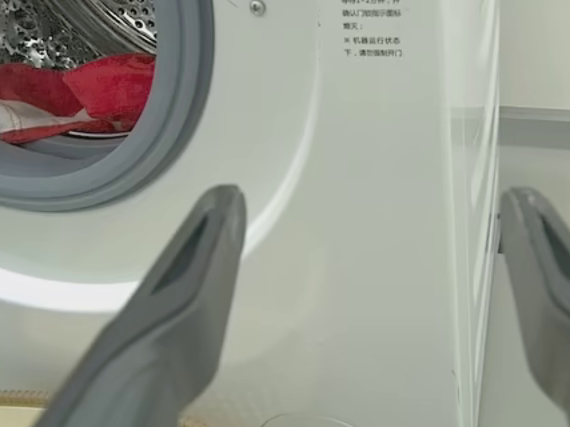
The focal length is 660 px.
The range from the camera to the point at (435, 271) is 0.365 meters.
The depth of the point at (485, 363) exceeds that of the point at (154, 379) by 0.569 meters.
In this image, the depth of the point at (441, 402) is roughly 0.429 meters.
